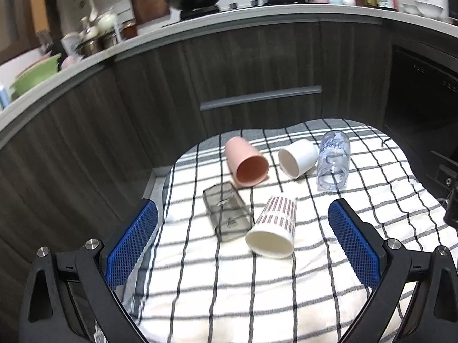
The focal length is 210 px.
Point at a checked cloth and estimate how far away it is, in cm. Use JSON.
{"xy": [312, 283], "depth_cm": 23.9}
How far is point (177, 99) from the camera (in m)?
0.937
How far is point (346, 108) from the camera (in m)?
1.002
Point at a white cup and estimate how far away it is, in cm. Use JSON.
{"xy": [296, 157], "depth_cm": 39.1}
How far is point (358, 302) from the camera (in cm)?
19.3
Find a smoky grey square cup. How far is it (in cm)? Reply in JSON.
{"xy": [226, 211], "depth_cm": 32.4}
